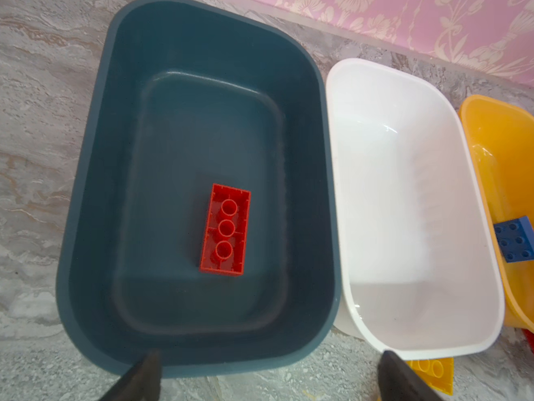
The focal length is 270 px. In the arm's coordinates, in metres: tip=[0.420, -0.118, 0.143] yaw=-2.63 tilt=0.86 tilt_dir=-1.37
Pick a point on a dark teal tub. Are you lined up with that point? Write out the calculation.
Dark teal tub: pixel (206, 110)
Spot straight below the gripper: (216, 342)
Error right in the image ≈ -0.017 m
Error up in the image ≈ 0.187 m
Image right, in the arm's axes = (cos(yaw), sin(yaw)) = (cos(-2.63), sin(-2.63)) = (-0.872, -0.490)
Image up, in the arm's axes = (-sin(yaw), cos(yaw)) = (0.490, -0.872)
Move = error right × image right + error up × image up = -0.017 × (-0.872, -0.490) + 0.187 × (0.490, -0.872) = (0.106, -0.155) m
Target = tip + move = (0.420, -0.118) + (0.106, -0.155) = (0.526, -0.273) m
Distance to move = √(0.106² + (-0.155)²) = 0.188 m
Lined up (within 0.02 m)? 0.188 ≥ 0.02, so no
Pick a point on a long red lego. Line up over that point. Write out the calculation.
Long red lego: pixel (223, 254)
Spot straight below the gripper: (216, 342)
Error right in the image ≈ 0.004 m
Error up in the image ≈ 0.058 m
Image right, in the arm's axes = (cos(yaw), sin(yaw)) = (cos(-2.63), sin(-2.63)) = (-0.872, -0.490)
Image up, in the arm's axes = (-sin(yaw), cos(yaw)) = (0.490, -0.872)
Move = error right × image right + error up × image up = 0.004 × (-0.872, -0.490) + 0.058 × (0.490, -0.872) = (0.025, -0.053) m
Target = tip + move = (0.420, -0.118) + (0.025, -0.053) = (0.445, -0.171) m
Distance to move = √(0.025² + (-0.053)²) = 0.059 m
Already lined up (within 0.02 m)? 0.059 ≥ 0.02, so no
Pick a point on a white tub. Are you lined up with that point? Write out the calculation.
White tub: pixel (423, 303)
Spot straight below the gripper: (216, 342)
Error right in the image ≈ 0.214 m
Error up in the image ≈ 0.026 m
Image right, in the arm's axes = (cos(yaw), sin(yaw)) = (cos(-2.63), sin(-2.63)) = (-0.872, -0.490)
Image up, in the arm's axes = (-sin(yaw), cos(yaw)) = (0.490, -0.872)
Move = error right × image right + error up × image up = 0.214 × (-0.872, -0.490) + 0.026 × (0.490, -0.872) = (-0.174, -0.128) m
Target = tip + move = (0.420, -0.118) + (-0.174, -0.128) = (0.246, -0.246) m
Distance to move = √((-0.174)² + (-0.128)²) = 0.216 m
Lined up (within 0.02 m)? 0.216 ≥ 0.02, so no
